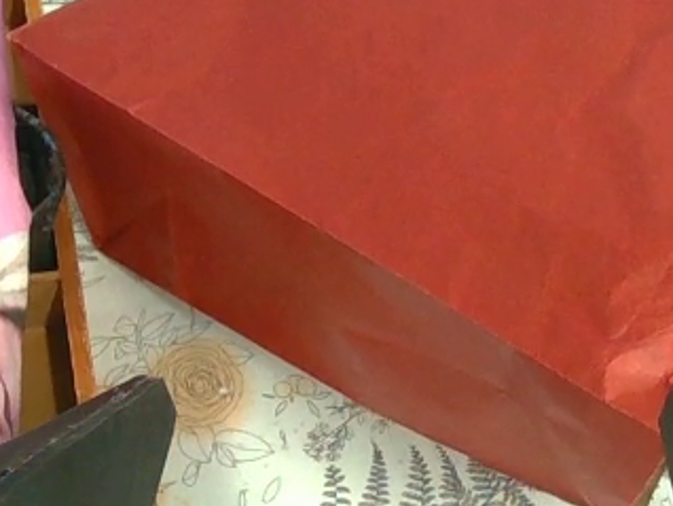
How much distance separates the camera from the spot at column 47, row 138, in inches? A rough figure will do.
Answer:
Estimated at 13 inches.
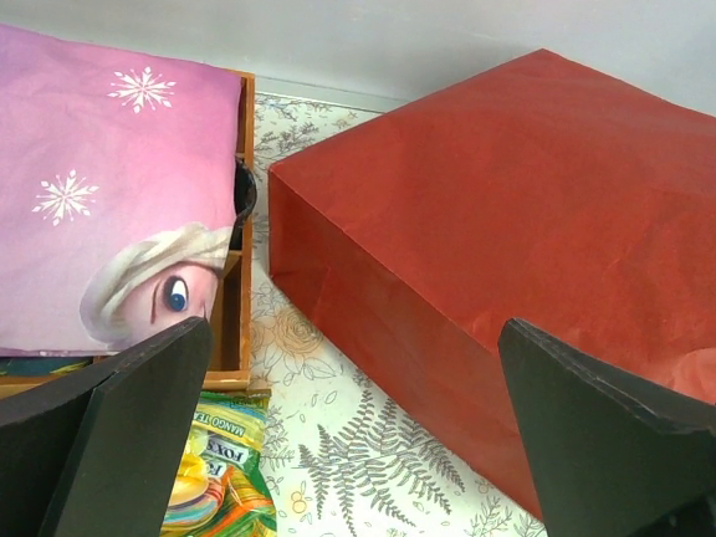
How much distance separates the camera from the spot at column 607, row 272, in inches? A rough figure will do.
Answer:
Estimated at 10 inches.
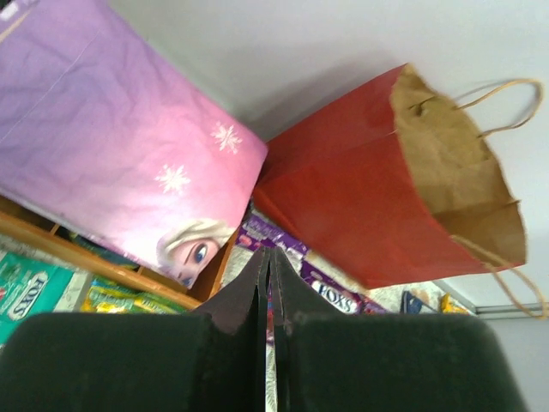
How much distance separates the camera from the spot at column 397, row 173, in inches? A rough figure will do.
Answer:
Estimated at 12 inches.
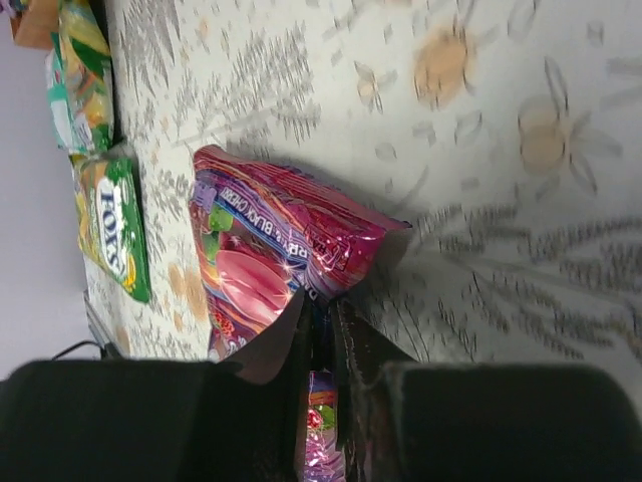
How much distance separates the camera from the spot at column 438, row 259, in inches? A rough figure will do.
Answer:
Estimated at 5 inches.
